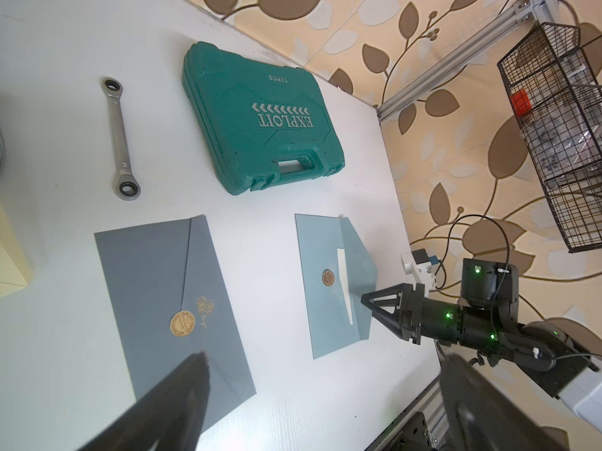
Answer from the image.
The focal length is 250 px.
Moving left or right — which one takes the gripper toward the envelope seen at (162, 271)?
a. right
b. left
b
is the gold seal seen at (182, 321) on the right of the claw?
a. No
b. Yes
a
